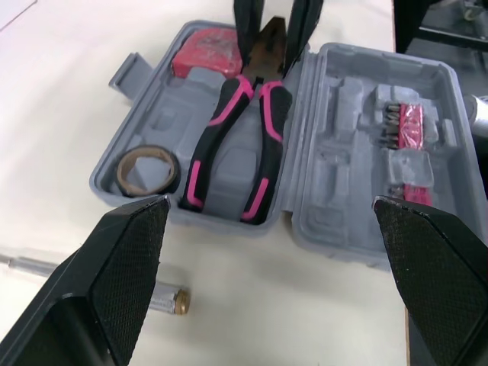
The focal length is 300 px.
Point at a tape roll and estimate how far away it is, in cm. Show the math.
Location: (127, 160)
Edges: (115, 174), (179, 166)
Size in pixels = √((179 - 115)² + (174 - 166)²) = 64 px
True size ≈ 4.2 cm
Distance = focal length · true size / size in pixels = 300 · 4.2 / 64 = 19.7 cm
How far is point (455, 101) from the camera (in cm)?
24.3
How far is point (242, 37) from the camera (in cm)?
21.3
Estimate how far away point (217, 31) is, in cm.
27.2
